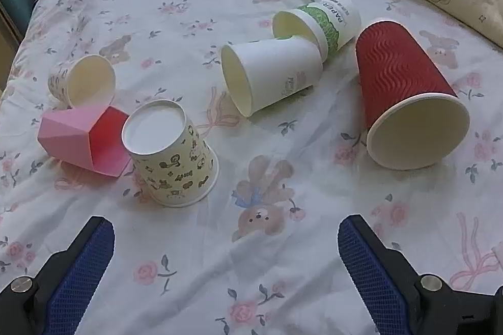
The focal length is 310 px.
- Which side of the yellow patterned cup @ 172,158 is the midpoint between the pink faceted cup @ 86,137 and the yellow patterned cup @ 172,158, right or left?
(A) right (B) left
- B
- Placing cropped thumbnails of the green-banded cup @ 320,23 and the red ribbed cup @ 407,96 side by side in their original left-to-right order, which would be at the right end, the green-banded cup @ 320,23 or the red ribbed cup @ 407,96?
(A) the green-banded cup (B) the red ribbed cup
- B
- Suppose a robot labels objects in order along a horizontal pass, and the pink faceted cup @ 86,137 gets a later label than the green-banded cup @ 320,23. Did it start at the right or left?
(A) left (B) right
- B
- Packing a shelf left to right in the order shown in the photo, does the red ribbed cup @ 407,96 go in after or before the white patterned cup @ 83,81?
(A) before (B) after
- B
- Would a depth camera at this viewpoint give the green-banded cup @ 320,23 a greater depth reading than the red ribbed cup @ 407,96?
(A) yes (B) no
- A
